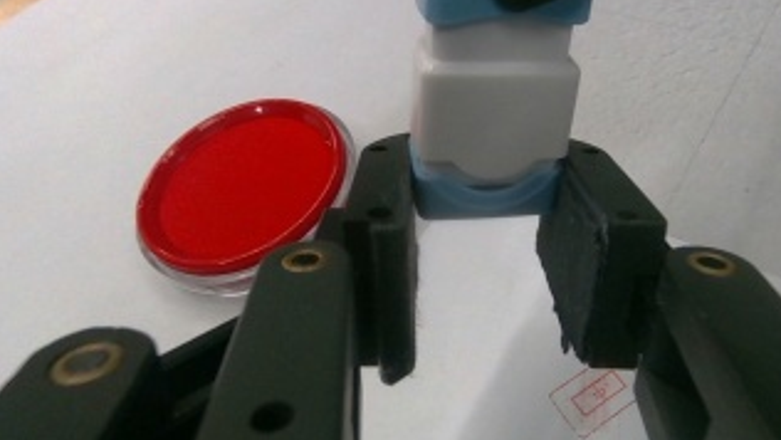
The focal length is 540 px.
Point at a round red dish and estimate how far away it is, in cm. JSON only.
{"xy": [243, 184], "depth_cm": 18.7}
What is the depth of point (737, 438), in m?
0.06
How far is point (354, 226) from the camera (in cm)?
7.8
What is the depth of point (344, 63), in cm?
23.7
